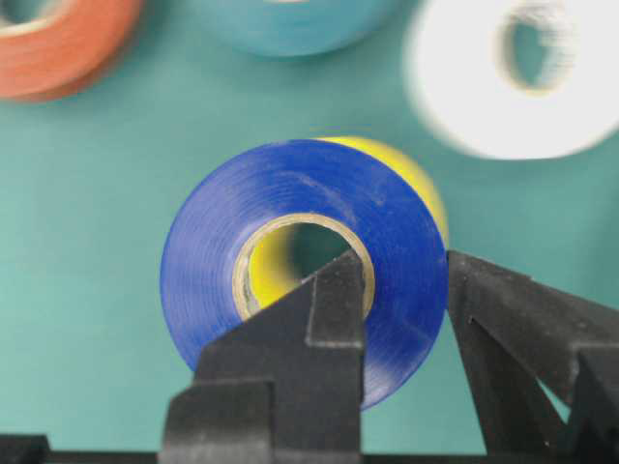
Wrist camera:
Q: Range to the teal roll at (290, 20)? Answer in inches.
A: About 8.1in.
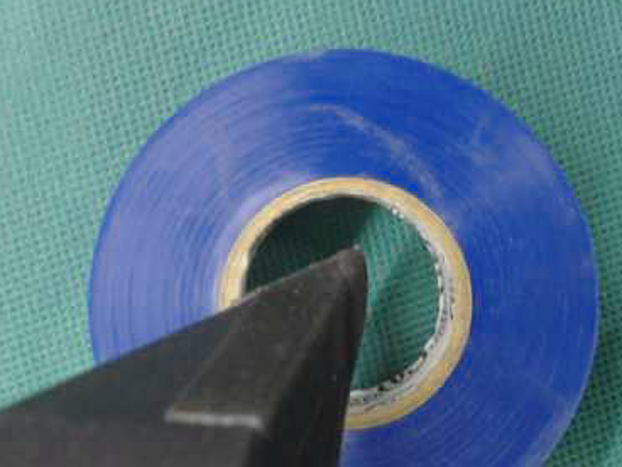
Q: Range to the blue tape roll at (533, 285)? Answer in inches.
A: About 6.3in.
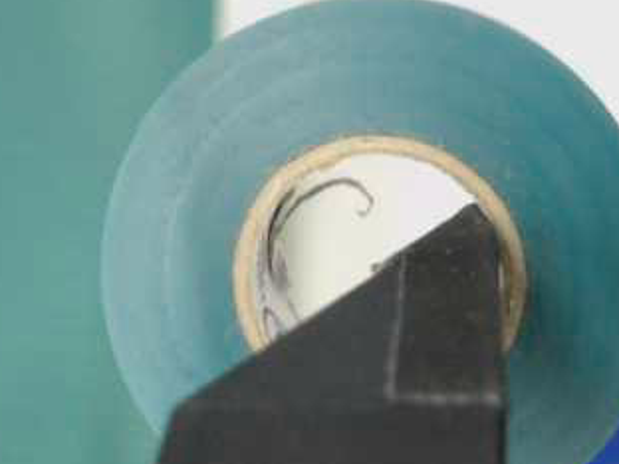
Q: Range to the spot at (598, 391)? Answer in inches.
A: About 6.1in.
